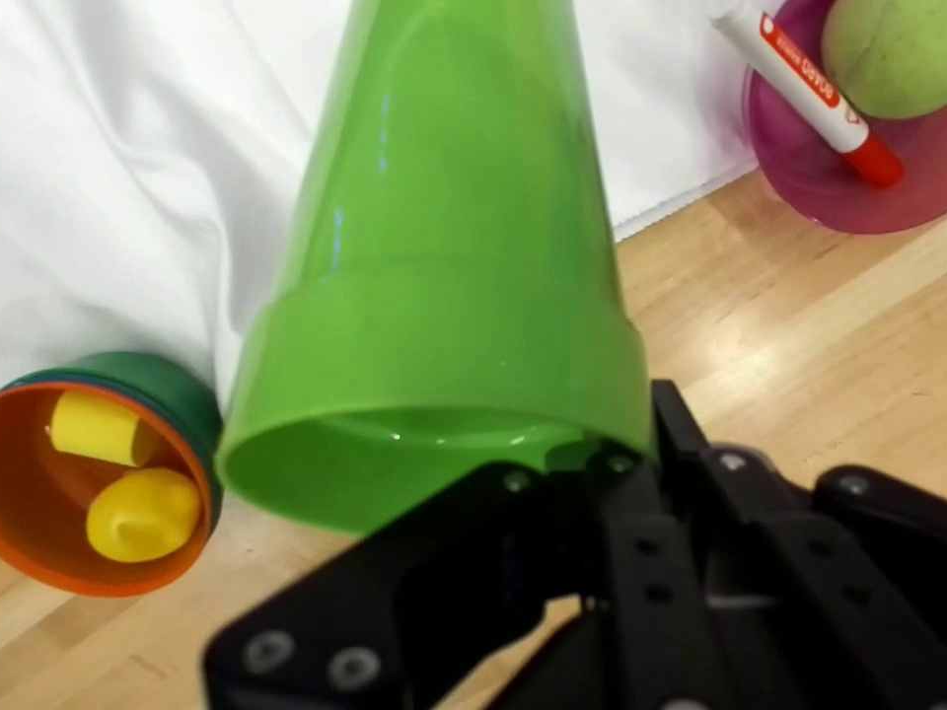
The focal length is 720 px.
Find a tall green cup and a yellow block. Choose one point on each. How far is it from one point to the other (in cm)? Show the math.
Tall green cup: pixel (443, 358), depth ≈ 11.1 cm
Yellow block: pixel (101, 432), depth ≈ 33.5 cm
Gap across the image ≈ 18.2 cm
Depth gap = 33.5 − 11.1 = 22.4 cm
Distance = √(gap across the image² + depth gap²) = √(18.2² + 22.4²) = 28.9 cm
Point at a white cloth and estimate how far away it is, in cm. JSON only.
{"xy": [97, 121], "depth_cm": 33.5}
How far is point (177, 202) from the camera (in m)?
0.347
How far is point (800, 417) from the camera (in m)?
0.406
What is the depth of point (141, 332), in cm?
37.3
